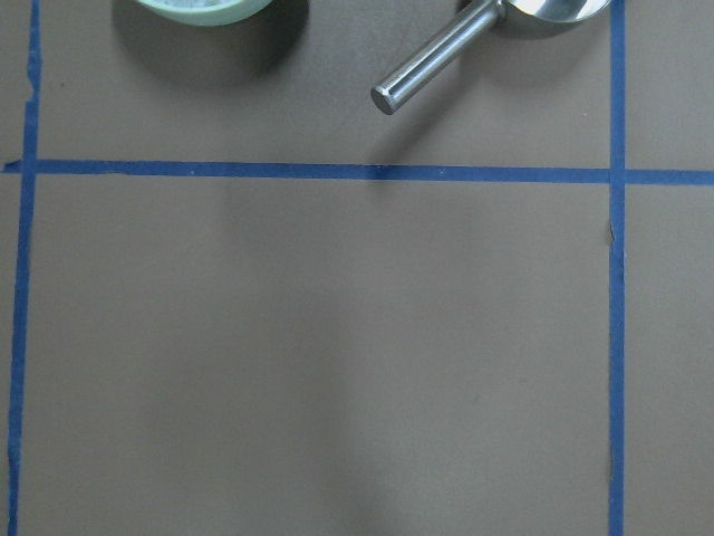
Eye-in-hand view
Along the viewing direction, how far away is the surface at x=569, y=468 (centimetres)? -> 34.2 cm
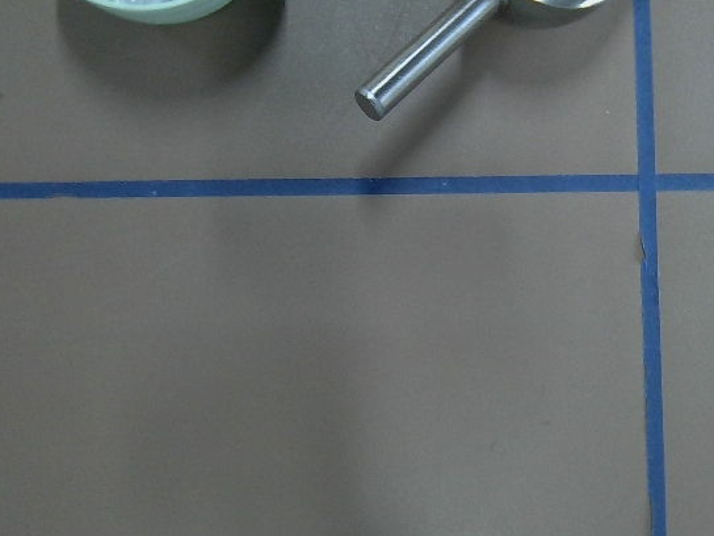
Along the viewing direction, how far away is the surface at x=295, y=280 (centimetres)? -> 35.3 cm
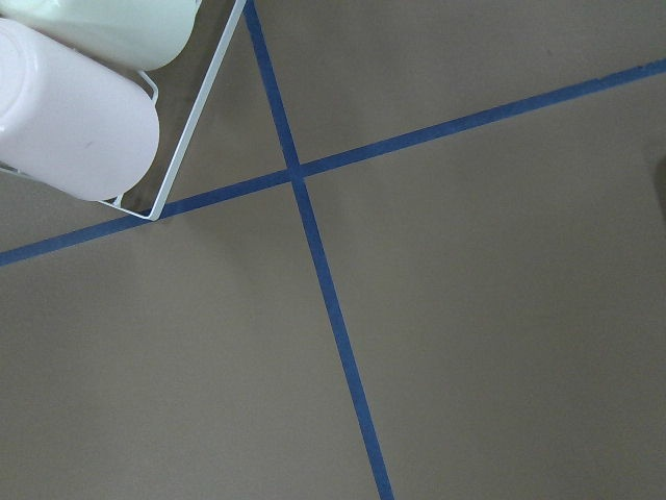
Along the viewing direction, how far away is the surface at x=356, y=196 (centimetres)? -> 36.0 cm
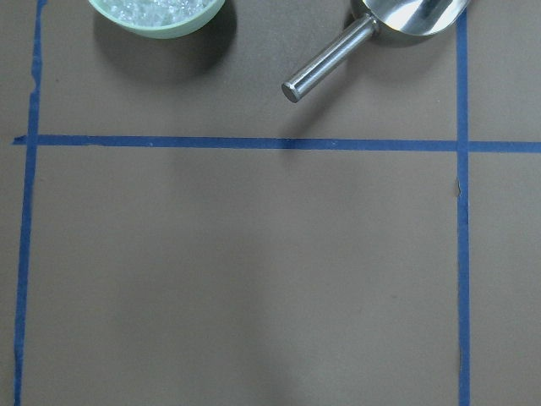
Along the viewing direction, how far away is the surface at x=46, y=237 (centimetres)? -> 35.9 cm
